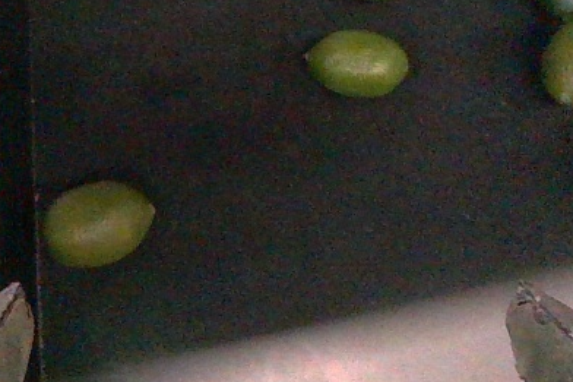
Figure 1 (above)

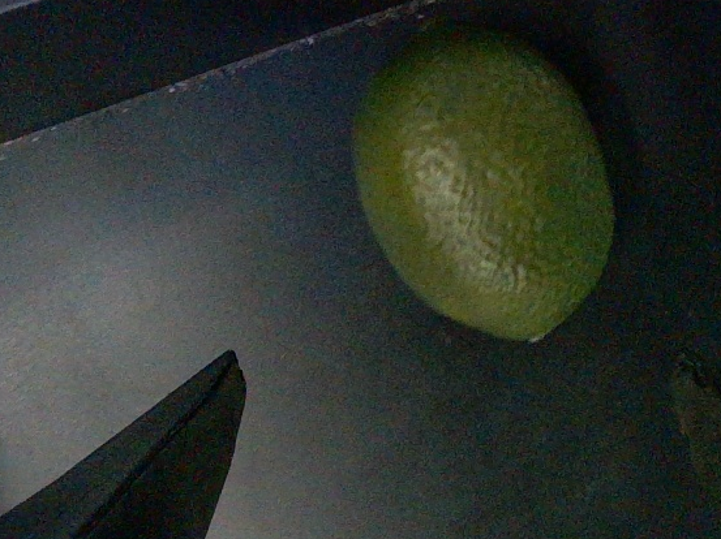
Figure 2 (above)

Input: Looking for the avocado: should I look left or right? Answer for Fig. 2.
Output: right
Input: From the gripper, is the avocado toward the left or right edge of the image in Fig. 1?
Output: left
